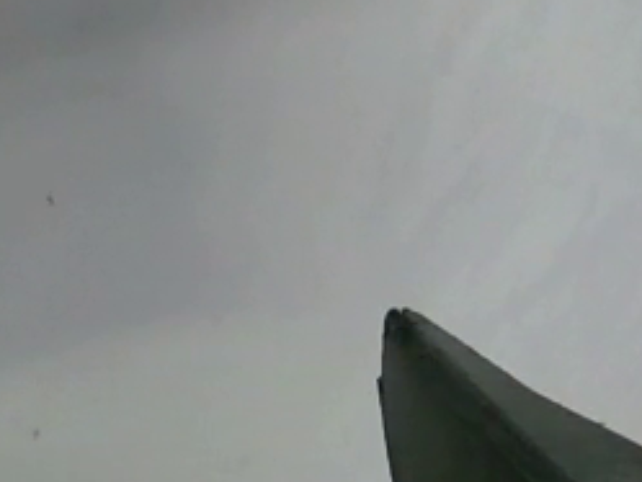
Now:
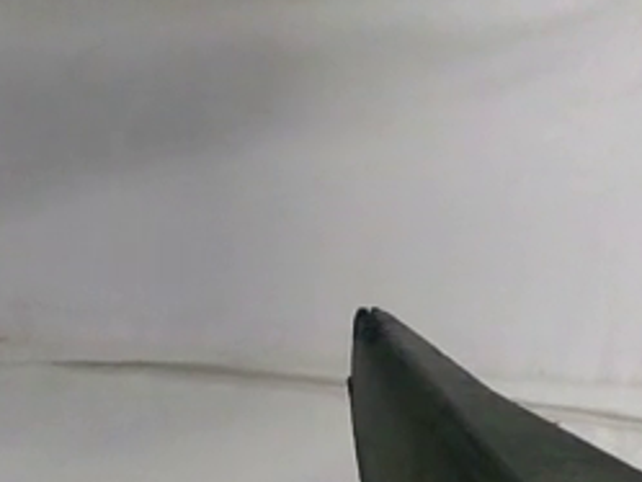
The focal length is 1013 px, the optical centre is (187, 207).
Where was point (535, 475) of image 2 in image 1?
on the gripper
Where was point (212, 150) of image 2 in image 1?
out of view
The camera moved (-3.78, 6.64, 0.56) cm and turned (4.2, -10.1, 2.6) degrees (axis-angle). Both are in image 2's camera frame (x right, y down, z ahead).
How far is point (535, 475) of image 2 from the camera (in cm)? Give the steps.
Same point in image 1: it moves with the camera, so can't triangulate
Depth by eye ≈ 8.6 cm
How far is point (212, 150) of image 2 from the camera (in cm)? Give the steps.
Same point in image 1: out of view, so can't triangulate
Depth by eye ≈ 22.6 cm
